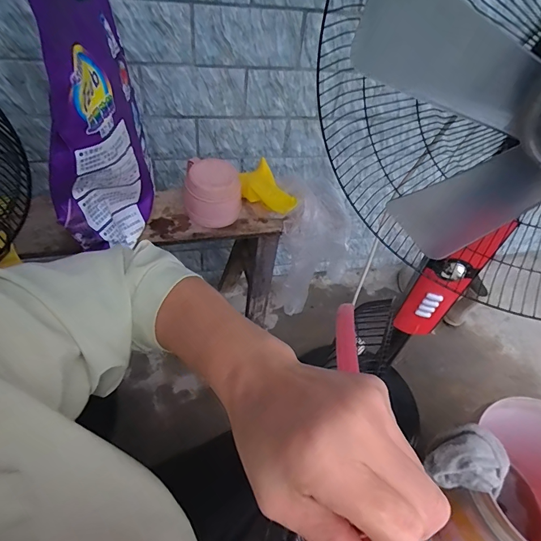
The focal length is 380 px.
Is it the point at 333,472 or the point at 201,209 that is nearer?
the point at 333,472

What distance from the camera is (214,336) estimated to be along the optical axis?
25.4 centimetres

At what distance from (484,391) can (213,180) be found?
0.949 meters

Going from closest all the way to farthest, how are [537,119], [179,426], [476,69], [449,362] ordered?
[537,119]
[476,69]
[179,426]
[449,362]

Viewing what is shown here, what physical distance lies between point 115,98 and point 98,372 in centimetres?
46.5

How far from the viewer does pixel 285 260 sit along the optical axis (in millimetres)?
1264

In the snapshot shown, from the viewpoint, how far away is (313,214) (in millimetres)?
760

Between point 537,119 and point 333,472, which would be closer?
point 333,472

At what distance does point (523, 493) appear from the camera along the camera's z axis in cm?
82.6

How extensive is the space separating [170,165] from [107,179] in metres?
0.371

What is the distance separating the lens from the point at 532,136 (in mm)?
277

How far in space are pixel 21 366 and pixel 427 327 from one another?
1.939ft

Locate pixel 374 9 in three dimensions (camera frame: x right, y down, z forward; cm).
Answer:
(9.0, -22.6, 32.7)

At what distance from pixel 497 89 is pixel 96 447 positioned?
42.3 cm

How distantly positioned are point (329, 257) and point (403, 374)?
1.719ft

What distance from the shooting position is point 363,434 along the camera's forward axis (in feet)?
0.524

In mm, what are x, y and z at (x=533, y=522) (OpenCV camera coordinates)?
(555, 531, 795)

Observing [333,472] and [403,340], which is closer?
[333,472]

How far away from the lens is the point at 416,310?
0.613 metres

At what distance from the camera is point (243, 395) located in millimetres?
211

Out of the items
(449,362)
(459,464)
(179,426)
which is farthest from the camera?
(449,362)

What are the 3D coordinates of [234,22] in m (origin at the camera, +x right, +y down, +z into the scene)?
(-0.068, -0.465, 0.710)

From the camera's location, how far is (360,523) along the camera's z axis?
0.492ft
